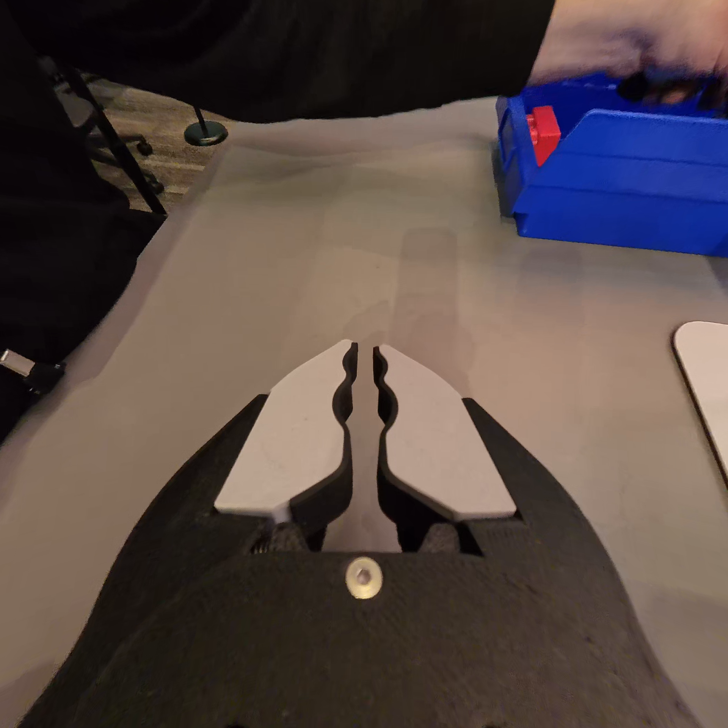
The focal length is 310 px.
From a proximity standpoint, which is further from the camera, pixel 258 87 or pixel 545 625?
pixel 258 87

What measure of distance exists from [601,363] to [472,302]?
0.328 ft

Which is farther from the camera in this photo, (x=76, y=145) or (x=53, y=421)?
(x=76, y=145)

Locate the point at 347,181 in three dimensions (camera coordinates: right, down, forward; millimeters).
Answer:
(-17, -193, 323)

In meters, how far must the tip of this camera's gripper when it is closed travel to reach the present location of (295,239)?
0.181

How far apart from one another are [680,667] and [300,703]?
0.208 meters

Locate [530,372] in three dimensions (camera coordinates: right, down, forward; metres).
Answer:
(0.117, 0.006, 0.215)

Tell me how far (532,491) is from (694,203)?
30.8 cm

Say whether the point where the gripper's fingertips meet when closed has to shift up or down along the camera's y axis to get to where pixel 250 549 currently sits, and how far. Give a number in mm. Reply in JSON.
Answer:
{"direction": "down", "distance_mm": 42}

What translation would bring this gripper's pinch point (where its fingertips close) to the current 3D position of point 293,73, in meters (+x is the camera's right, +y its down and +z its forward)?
(-0.055, -0.216, 0.090)

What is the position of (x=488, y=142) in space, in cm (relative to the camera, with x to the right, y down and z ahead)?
(14.9, -26.6, 36.6)

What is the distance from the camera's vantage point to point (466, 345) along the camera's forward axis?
22.5 centimetres

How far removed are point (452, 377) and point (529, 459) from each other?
0.139m

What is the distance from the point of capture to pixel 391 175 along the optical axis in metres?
0.330

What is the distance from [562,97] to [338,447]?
46.4cm

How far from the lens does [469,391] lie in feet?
0.681

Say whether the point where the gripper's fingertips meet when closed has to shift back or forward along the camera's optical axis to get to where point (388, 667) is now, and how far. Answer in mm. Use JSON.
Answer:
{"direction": "back", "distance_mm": 104}

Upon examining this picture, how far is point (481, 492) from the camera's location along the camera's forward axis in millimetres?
68

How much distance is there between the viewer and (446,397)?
9.6 centimetres

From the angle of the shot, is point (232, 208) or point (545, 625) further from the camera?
point (232, 208)

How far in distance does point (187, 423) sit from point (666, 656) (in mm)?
276

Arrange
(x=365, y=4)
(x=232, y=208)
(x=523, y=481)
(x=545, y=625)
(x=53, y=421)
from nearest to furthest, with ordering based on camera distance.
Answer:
(x=545, y=625), (x=523, y=481), (x=53, y=421), (x=365, y=4), (x=232, y=208)

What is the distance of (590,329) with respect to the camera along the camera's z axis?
0.234 metres

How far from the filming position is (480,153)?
1.160 feet

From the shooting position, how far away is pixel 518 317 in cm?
23.9

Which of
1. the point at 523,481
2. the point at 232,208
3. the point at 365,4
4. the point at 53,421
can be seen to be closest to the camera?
the point at 523,481

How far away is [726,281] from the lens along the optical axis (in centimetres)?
26.0
